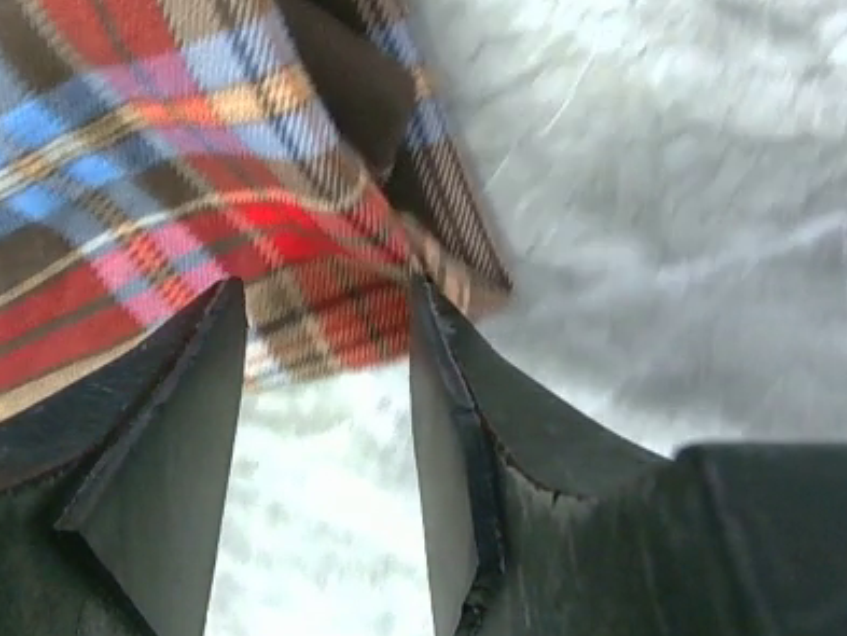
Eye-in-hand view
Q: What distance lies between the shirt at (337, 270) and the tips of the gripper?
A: 0.6 cm
